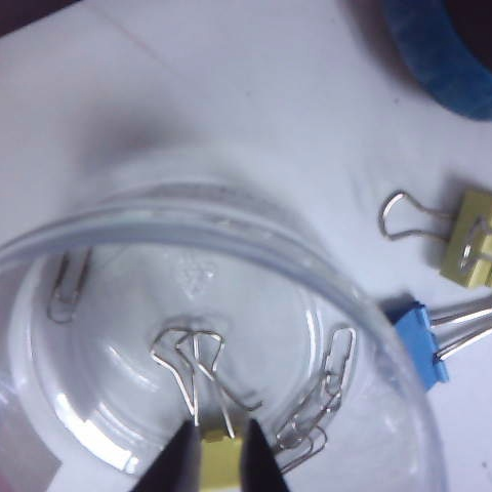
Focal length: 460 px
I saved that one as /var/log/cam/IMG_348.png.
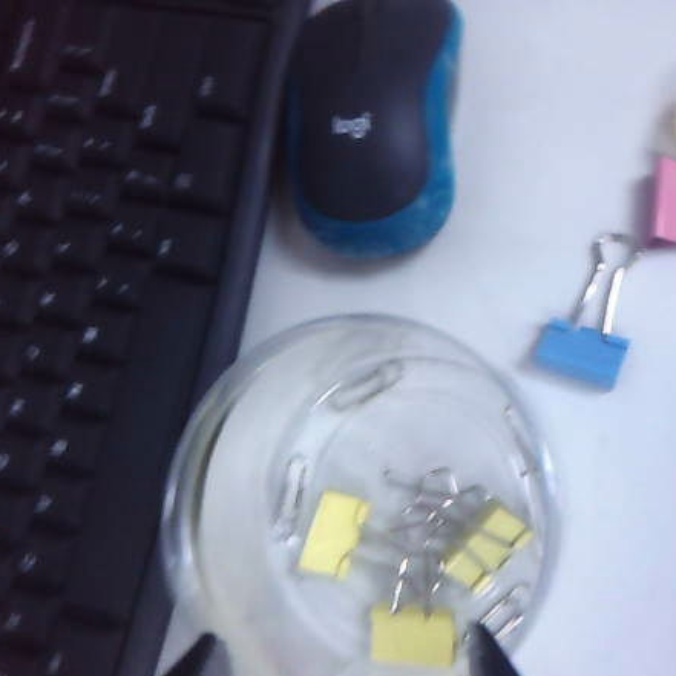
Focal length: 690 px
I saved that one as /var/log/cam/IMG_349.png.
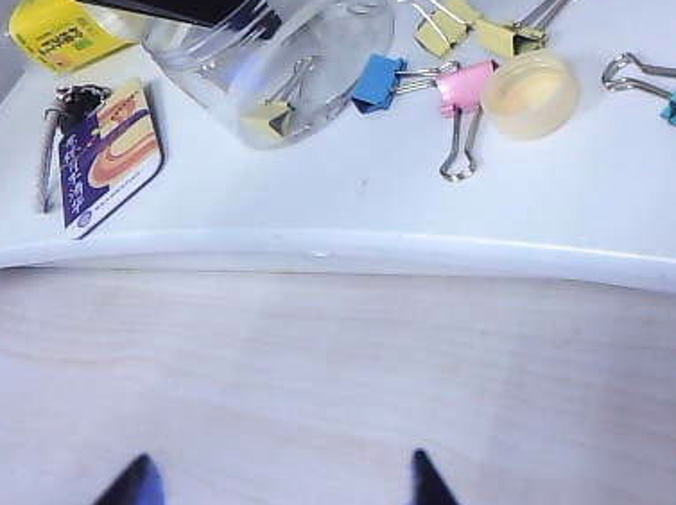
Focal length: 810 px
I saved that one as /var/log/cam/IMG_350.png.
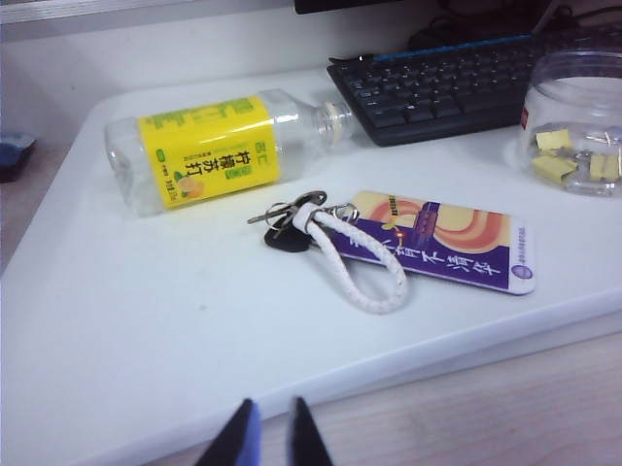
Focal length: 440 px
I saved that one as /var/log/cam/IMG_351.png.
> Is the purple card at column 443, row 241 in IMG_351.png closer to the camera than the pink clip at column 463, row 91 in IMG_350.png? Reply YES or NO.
YES.
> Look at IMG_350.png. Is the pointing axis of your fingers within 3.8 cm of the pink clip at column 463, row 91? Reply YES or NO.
NO.
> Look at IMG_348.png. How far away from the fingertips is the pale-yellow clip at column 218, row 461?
4.3 cm.
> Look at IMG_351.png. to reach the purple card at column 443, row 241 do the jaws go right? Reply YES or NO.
YES.
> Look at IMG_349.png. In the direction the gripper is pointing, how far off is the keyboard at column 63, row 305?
15.4 cm.
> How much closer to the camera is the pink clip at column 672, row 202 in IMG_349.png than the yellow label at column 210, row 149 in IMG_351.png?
7.9 cm.
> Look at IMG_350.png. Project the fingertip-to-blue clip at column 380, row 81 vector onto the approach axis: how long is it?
25.0 cm.
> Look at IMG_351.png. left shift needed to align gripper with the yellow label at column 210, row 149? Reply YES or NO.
YES.
